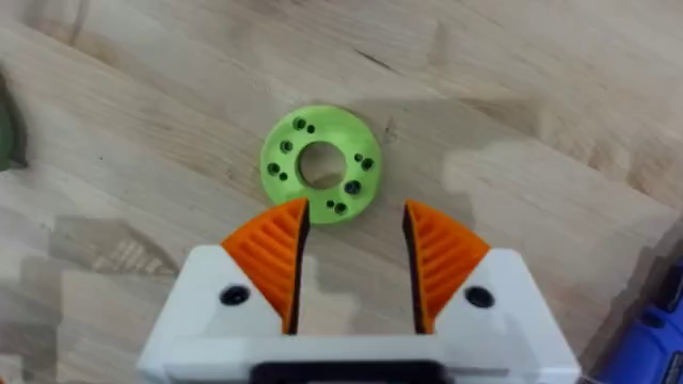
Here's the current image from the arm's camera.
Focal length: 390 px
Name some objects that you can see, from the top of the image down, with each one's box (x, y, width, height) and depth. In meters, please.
- dark green object: [0, 74, 27, 98], 0.300 m
- green ring: [260, 106, 122, 118], 0.286 m

